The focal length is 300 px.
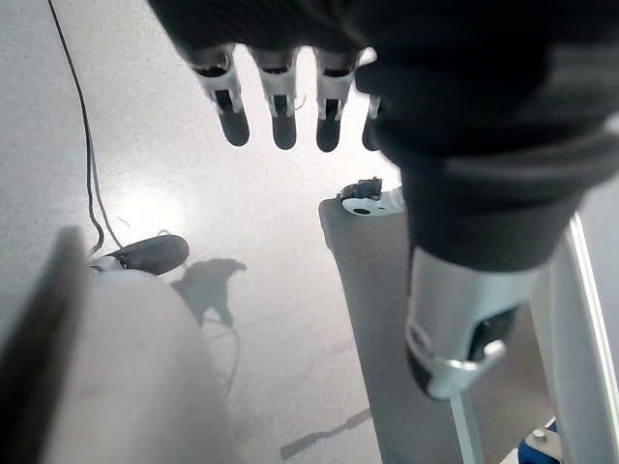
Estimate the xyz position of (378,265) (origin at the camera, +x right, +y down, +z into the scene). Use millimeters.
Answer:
(149, 43, 732)

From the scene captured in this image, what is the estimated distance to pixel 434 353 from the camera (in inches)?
3.63

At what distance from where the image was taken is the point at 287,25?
71 mm

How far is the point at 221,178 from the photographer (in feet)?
2.06

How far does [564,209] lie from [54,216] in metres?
0.71

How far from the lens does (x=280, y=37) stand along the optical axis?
76mm

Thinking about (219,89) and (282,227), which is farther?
(282,227)

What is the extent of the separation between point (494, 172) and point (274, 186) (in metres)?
0.63

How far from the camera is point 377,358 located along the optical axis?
71.4 centimetres

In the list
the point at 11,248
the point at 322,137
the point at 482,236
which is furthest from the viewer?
the point at 11,248

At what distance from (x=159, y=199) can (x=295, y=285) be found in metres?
0.32

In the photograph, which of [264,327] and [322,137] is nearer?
[322,137]

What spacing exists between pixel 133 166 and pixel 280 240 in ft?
1.02

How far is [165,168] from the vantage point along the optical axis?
0.60 metres

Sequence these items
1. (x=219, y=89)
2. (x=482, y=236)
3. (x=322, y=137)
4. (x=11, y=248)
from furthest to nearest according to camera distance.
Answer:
1. (x=11, y=248)
2. (x=322, y=137)
3. (x=219, y=89)
4. (x=482, y=236)

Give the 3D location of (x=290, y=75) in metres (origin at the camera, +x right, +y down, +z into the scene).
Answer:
(-0.014, -0.088, 0.155)

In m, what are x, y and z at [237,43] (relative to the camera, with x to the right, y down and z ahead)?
(-0.021, -0.055, 0.081)

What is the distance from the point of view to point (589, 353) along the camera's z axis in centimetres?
22.6

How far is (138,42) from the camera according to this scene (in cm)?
59.6

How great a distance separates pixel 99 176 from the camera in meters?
0.56

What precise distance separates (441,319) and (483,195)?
0.129 feet

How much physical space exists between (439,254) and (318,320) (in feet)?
2.03
